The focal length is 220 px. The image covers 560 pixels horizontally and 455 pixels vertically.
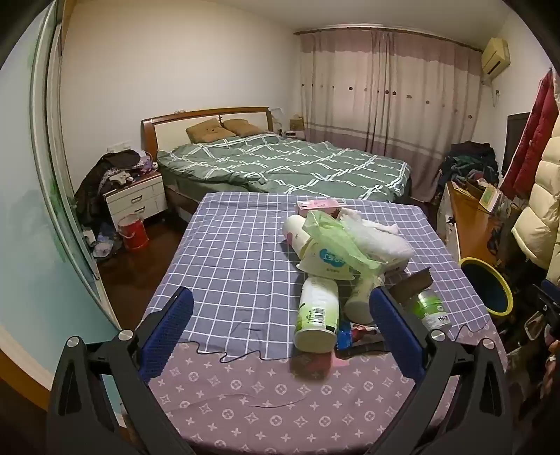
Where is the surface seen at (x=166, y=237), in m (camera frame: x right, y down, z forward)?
(-0.995, 0.064, 1.737)

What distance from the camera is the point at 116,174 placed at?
139.5 centimetres

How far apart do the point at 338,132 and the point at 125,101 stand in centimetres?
292.1

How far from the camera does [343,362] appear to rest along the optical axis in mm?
221

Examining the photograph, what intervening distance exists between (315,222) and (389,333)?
22.4cm

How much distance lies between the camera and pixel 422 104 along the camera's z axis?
2.02 meters

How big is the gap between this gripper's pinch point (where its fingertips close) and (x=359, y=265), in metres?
0.17

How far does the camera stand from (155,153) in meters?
1.87

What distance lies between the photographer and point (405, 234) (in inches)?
18.59

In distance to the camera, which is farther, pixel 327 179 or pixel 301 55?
pixel 301 55

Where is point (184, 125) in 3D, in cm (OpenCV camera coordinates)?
(-103.5, -117.1, 201.7)

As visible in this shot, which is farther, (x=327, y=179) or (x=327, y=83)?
(x=327, y=83)

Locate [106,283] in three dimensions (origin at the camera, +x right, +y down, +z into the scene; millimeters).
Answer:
(-1315, 406, 1219)

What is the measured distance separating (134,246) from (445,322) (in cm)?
193.2

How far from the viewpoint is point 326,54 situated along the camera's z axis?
248.8cm

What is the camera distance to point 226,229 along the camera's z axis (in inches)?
18.85

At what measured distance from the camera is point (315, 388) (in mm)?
194

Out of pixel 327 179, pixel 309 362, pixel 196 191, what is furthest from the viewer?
pixel 196 191

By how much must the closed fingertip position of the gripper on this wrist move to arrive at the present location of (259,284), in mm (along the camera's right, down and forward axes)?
(-29, 52, 210)

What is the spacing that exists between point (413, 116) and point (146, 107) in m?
3.27

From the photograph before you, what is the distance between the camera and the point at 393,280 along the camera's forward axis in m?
0.34

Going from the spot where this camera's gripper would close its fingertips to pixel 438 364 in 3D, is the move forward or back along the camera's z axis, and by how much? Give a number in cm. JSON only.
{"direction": "back", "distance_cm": 8.7}

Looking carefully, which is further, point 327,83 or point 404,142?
point 327,83

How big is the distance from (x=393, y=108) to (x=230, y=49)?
2343 millimetres

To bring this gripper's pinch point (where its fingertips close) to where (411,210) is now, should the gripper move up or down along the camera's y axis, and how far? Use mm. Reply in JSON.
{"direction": "up", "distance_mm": 93}

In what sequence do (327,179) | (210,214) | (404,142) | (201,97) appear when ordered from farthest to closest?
1. (404,142)
2. (201,97)
3. (327,179)
4. (210,214)

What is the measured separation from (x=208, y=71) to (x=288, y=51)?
64.37 inches
